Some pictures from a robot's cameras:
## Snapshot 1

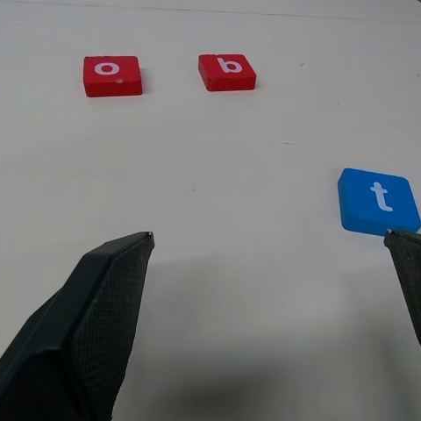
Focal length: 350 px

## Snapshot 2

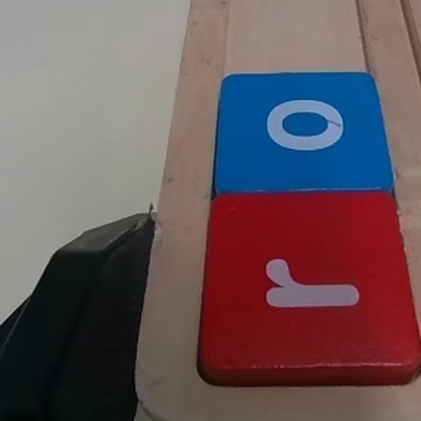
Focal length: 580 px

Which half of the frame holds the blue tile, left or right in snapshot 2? right
